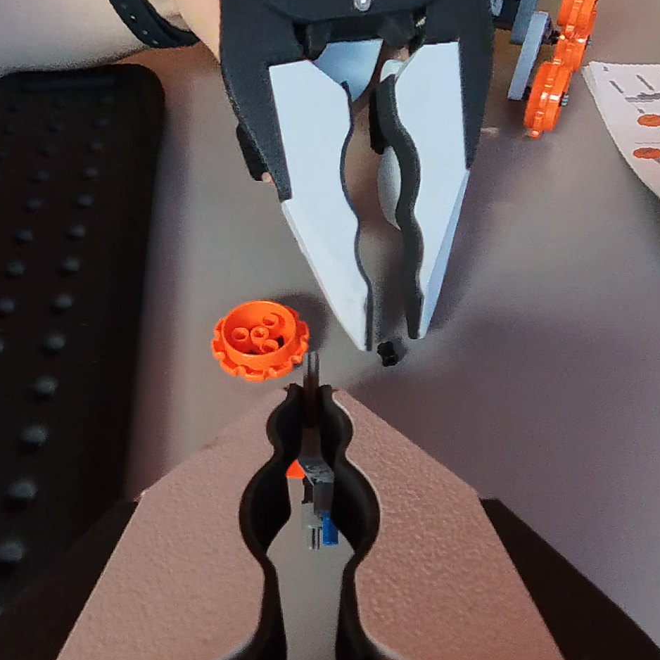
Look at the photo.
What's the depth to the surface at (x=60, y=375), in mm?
211 mm
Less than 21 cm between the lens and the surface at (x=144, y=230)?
no
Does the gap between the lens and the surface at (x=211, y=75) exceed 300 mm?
yes
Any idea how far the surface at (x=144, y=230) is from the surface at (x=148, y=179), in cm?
3.5 cm
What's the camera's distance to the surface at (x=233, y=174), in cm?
32.8 cm
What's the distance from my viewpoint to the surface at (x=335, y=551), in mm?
186 mm
